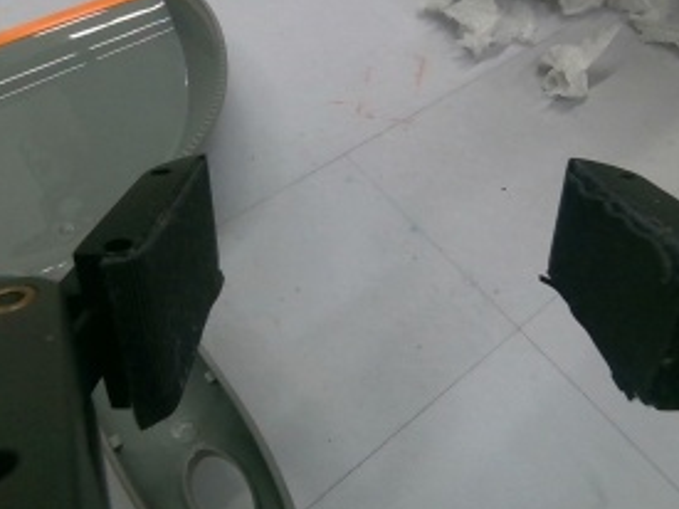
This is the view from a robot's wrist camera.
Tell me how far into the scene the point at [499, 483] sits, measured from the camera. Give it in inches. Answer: 6.0 in.
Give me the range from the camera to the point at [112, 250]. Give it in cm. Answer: 7.9 cm.
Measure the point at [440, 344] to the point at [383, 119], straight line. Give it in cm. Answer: 9.9 cm.
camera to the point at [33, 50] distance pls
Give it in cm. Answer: 23.2 cm.
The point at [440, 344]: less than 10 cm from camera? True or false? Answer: False.
